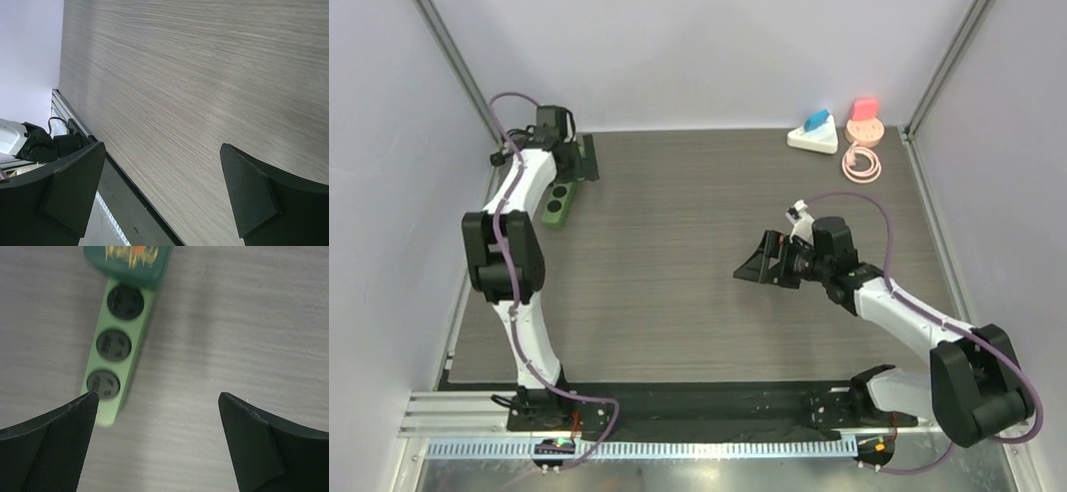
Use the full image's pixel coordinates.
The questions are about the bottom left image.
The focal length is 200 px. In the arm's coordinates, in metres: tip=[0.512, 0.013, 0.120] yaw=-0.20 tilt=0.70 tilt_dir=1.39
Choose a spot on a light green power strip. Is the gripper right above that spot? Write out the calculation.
Light green power strip: at (119, 356)
Spot straight below the gripper: (162, 370)
Offset right in the picture ≈ -0.045 m
Offset up in the picture ≈ 0.021 m
Picture right, in the arm's axes = (cos(yaw), sin(yaw)) = (cos(-0.20), sin(-0.20)) = (0.980, -0.199)
Picture up, in the arm's axes = (-sin(yaw), cos(yaw)) = (0.199, 0.980)
Move = offset right × picture right + offset up × picture up = -0.045 × (0.980, -0.199) + 0.021 × (0.199, 0.980) = (-0.040, 0.030) m
Goal = tip + move = (0.512, 0.013) + (-0.040, 0.030) = (0.472, 0.043) m
Length of the move = √((-0.040)² + 0.030²) = 0.050 m
Lined up (within 0.02 m)? 0.050 ≥ 0.02, so no
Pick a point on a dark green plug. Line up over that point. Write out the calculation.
Dark green plug: at (130, 259)
Spot straight below the gripper: (162, 370)
Offset right in the picture ≈ -0.021 m
Offset up in the picture ≈ 0.096 m
Picture right, in the arm's axes = (cos(yaw), sin(yaw)) = (cos(-0.20), sin(-0.20)) = (0.980, -0.199)
Picture up, in the arm's axes = (-sin(yaw), cos(yaw)) = (0.199, 0.980)
Move = offset right × picture right + offset up × picture up = -0.021 × (0.980, -0.199) + 0.096 × (0.199, 0.980) = (-0.001, 0.098) m
Goal = tip + move = (0.512, 0.013) + (-0.001, 0.098) = (0.511, 0.111) m
Length of the move = √((-0.001)² + 0.098²) = 0.098 m
Lined up before moving (within 0.02 m)? 0.098 ≥ 0.02, so no
